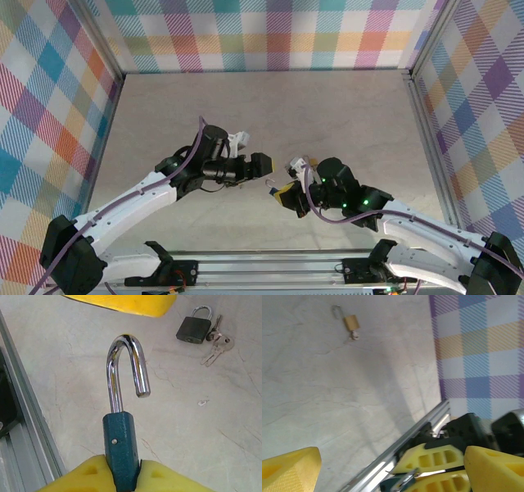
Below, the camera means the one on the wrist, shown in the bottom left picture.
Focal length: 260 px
How far from the camera would you say the blue padlock at pixel <123, 443> is (mm)? Just the number. 82
How far from the camera would you say the aluminium rail at pixel <27, 391> is (mm)? Just the number. 381
How far from the camera would you say the dark padlock at pixel <194, 329> is (mm)? Just the number. 293
How far from the camera would you say the spot at <40, 485> is (mm)? Just the number. 302
How far from the camera would you say the spot at <203, 302> is (mm)? Just the number. 320
How far from the camera would you say the spot at <88, 487> is (mm)? Just the number. 71
